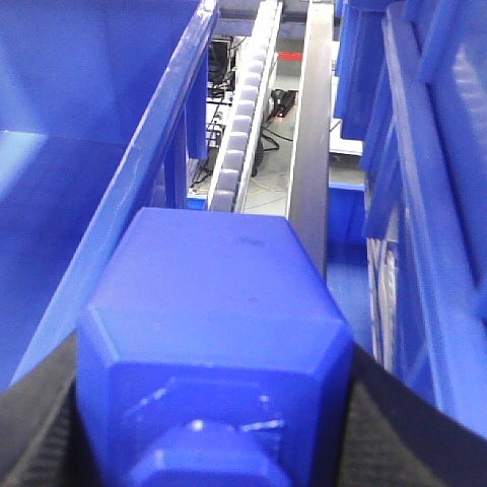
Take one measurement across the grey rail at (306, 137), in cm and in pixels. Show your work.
Physical size ≈ 3.9 cm
Edge pixels: (293, 137), (328, 139)
Size in the image = √((328 - 293)² + (139 - 137)²) = 35 px
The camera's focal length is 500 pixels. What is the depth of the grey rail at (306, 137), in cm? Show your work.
Distance from the camera = focal length × physical size / size in the image = 500 × 3.9 / 35 = 55.7 cm
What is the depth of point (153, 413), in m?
0.081
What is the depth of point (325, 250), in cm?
43.6
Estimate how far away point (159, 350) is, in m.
0.081
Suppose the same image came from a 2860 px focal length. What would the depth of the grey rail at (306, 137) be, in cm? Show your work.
Distance from the camera = focal length × physical size / size in the image = 2860 × 3.9 / 35 = 318.7 cm
